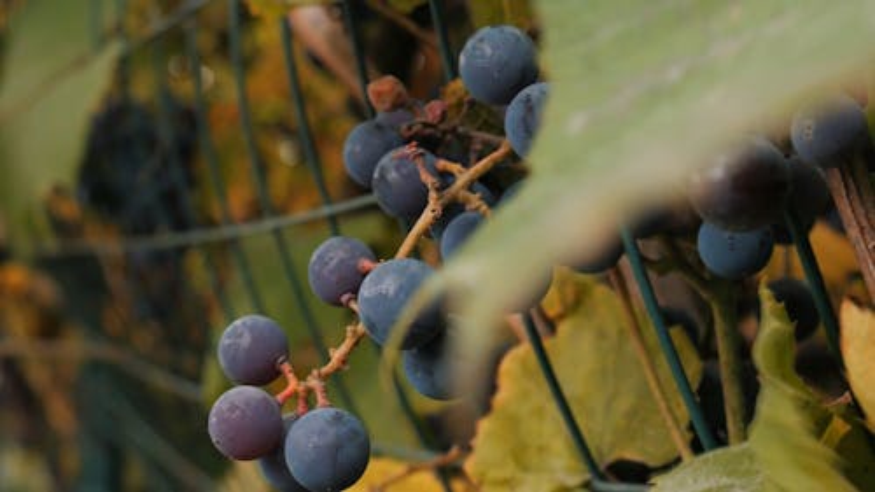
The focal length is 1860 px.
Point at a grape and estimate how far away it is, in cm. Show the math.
Position in the image: (742, 188)
Endpoints: (699, 214), (786, 163)
Span in the image = √((786 − 699)² + (214 − 163)²) = 101 px
Real span ≈ 1.5 cm
Distance = focal length × real span ÷ span in the image = 1860 × 1.5 ÷ 101 = 27.6 cm
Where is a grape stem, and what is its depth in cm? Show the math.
Position in the image: (650, 366)
Endpoints: (611, 268), (685, 459)
Span in the image = √((685 − 611)² + (459 − 268)²) = 205 px
Real span ≈ 4.1 cm
Distance = focal length × real span ÷ span in the image = 1860 × 4.1 ÷ 205 = 37.2 cm
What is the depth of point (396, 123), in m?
0.353
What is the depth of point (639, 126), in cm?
20.7
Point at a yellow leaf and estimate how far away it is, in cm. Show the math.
Position in the image: (590, 396)
Endpoints: (482, 485), (679, 330)
Span in the image = √((679 − 482)² + (485 − 330)²) = 251 px
Real span ≈ 5.4 cm
Distance = focal length × real span ÷ span in the image = 1860 × 5.4 ÷ 251 = 40.0 cm
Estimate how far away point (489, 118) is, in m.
0.373
